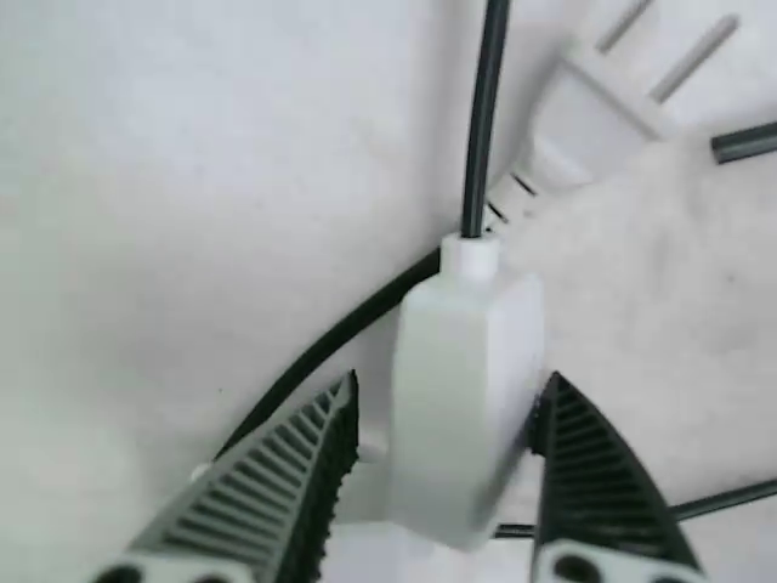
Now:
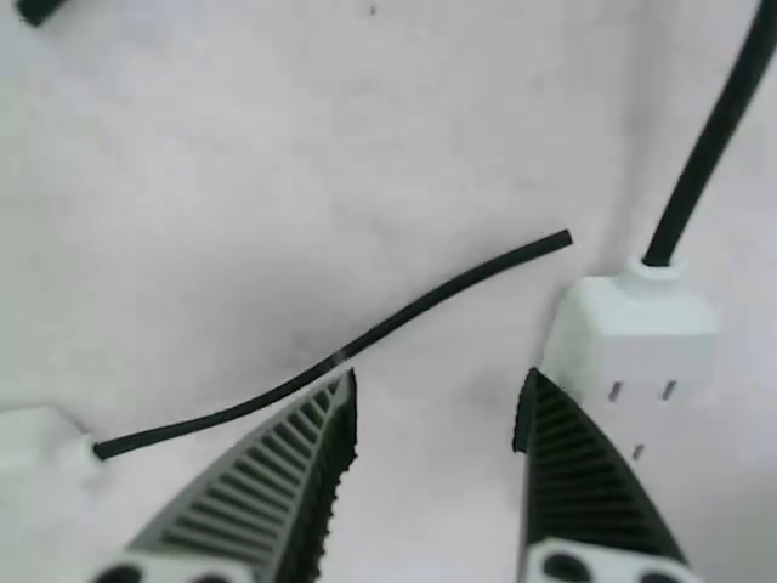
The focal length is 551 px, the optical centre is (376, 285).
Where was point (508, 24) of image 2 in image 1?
out of view
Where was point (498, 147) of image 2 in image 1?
out of view
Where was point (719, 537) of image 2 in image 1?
out of view
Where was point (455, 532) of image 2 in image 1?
out of view
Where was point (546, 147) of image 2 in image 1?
out of view
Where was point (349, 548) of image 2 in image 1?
out of view
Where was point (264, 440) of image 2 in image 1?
on the gripper
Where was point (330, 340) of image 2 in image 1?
[697, 490]
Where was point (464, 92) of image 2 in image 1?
out of view
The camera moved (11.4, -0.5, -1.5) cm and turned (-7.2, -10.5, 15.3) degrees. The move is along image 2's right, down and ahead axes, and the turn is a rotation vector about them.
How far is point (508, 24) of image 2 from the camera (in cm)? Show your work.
In image 1: out of view, so can't triangulate
Estimated depth ~ 8.9 cm
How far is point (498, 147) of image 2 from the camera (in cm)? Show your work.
In image 1: out of view, so can't triangulate
Estimated depth ~ 10.1 cm
